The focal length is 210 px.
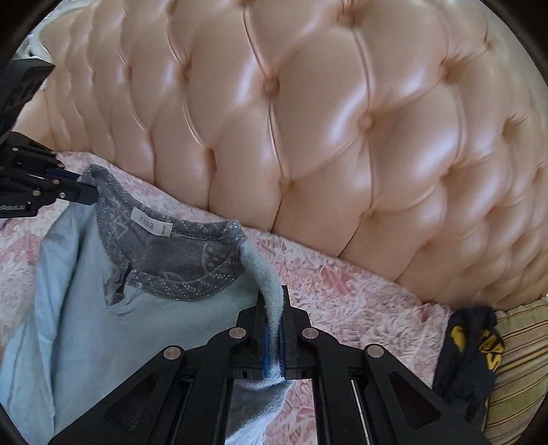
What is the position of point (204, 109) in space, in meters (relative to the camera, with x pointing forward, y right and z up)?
(0.249, -0.090, 0.179)

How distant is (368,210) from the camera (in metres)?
0.292

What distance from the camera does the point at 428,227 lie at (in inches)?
10.74

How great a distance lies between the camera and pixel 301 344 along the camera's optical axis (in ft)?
0.237

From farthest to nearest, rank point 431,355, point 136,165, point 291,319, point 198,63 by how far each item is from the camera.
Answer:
point 136,165
point 431,355
point 198,63
point 291,319

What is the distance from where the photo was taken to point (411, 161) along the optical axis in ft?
0.724

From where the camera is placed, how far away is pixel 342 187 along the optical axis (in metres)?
0.277

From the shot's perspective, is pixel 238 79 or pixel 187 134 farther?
pixel 187 134

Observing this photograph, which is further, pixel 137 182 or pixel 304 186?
pixel 137 182

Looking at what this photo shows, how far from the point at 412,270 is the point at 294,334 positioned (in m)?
0.374

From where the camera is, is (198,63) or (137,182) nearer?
(198,63)

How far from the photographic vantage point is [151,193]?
1.169ft

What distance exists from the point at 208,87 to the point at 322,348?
12.22 inches

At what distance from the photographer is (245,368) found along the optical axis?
0.209 feet

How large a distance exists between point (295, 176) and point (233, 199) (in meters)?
0.110

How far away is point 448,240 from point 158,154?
53.9 centimetres

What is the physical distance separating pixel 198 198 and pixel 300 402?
1.155 ft

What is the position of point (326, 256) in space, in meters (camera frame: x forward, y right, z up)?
(0.362, 0.103, -0.037)

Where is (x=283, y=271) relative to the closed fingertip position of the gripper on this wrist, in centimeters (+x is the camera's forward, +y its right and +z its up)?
(18.6, 2.1, -1.7)

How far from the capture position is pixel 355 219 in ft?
1.008

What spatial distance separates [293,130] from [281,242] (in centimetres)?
18.6

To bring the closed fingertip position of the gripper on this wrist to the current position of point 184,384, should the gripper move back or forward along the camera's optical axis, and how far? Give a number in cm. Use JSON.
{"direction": "back", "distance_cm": 7.5}

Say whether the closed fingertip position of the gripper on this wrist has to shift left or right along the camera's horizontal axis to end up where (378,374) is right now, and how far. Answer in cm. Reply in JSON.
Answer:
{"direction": "right", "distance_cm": 3.3}

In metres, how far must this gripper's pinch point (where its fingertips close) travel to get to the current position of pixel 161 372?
0.087

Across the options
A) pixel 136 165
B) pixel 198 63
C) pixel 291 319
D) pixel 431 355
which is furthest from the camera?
pixel 136 165

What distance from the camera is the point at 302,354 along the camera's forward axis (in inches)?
2.67

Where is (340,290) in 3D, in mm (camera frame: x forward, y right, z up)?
(319, 116, -89)
